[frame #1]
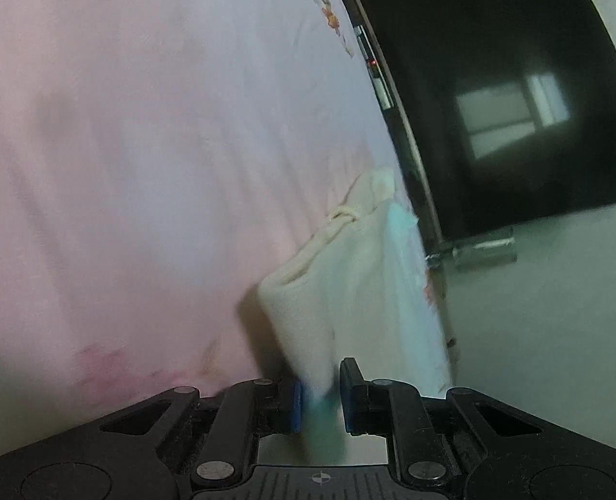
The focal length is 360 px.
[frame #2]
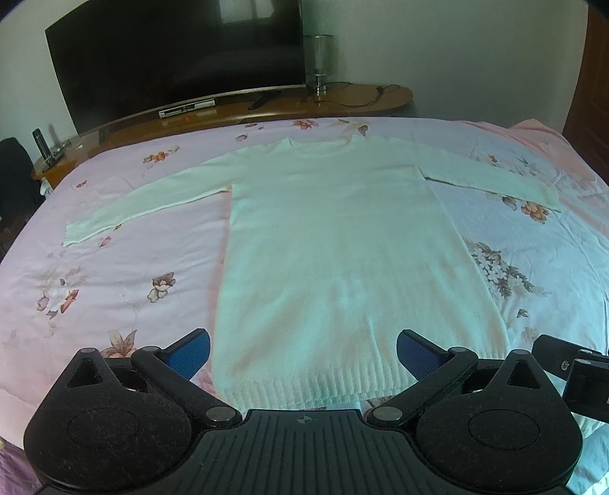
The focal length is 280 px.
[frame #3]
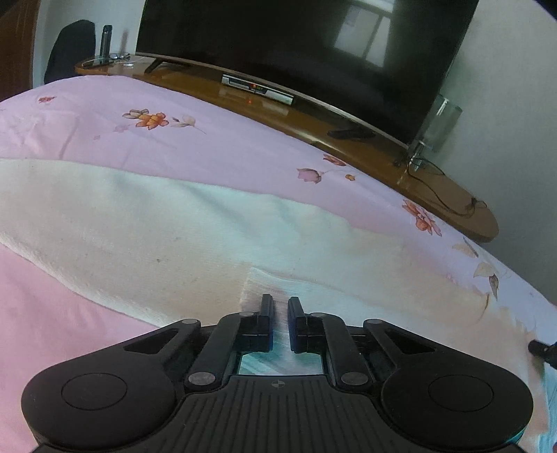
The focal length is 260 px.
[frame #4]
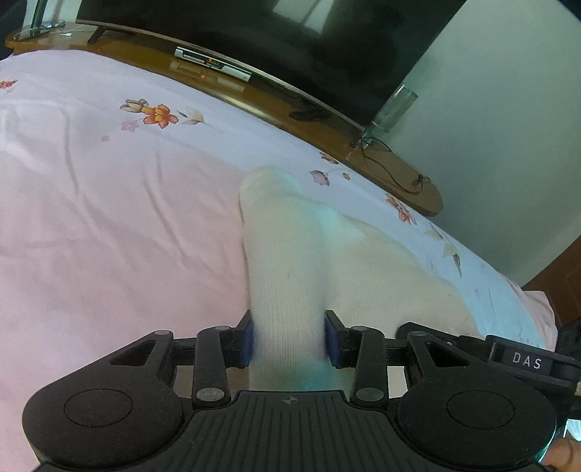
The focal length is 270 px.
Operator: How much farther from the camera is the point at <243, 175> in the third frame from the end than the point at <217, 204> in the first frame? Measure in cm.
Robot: 42.5 centimeters
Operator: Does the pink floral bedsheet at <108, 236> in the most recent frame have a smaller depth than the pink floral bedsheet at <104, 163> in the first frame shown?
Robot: No
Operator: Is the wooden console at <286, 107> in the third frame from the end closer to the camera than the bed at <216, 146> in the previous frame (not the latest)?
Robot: No
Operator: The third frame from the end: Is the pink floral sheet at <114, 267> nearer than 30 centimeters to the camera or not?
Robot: No
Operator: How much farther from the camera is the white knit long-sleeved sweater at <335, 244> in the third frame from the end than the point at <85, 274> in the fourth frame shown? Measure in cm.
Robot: 30.3 centimeters
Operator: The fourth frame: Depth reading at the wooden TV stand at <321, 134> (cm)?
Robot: 68.9 centimeters
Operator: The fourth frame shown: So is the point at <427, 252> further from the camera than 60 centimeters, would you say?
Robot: No
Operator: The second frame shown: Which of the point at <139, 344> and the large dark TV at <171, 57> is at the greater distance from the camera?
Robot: The large dark TV at <171, 57>
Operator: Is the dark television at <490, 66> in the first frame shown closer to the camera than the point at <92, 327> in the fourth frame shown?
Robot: No
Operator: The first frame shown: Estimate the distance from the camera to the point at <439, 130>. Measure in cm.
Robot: 83.3 centimeters
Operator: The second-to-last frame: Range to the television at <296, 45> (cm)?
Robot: 62.1 centimeters
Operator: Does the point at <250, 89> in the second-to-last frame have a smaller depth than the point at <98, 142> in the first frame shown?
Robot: No
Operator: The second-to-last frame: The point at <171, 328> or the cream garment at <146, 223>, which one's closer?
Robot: The point at <171, 328>
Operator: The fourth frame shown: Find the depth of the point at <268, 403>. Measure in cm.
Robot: 6.1 centimeters
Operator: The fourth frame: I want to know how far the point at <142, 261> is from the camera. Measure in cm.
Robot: 12.6 centimeters
